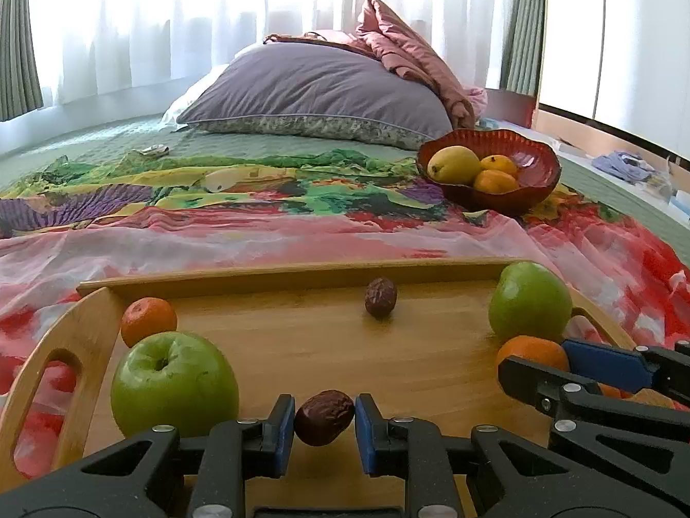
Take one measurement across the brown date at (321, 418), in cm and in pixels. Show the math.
Actual size: about 2.5 cm
Edges: (300, 439), (347, 394)
Size in the image = sqrt((347 - 300)^2 + (439 - 394)^2) = 65 px
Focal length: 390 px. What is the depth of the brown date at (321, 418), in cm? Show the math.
Depth = focal length * actual size / size in the image = 390 * 2.5 / 65 = 15.0 cm
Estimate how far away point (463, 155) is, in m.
0.473
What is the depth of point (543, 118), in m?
1.321
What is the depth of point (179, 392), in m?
0.136
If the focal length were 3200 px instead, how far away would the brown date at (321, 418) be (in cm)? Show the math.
Depth = focal length * actual size / size in the image = 3200 * 2.5 / 65 = 123.1 cm
